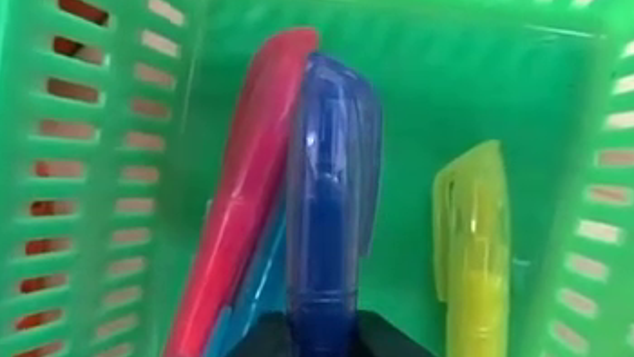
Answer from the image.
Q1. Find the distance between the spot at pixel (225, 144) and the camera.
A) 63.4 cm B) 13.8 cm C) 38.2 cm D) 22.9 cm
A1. B

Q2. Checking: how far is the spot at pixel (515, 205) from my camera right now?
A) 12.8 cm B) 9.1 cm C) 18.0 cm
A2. A

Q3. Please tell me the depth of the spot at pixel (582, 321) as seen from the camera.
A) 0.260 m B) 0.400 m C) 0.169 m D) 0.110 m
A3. D

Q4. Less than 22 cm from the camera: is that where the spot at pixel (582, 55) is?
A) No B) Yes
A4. B

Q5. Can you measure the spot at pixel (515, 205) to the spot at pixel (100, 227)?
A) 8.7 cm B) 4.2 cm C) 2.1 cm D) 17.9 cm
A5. A

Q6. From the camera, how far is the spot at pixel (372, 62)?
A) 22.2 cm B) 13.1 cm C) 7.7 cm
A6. B

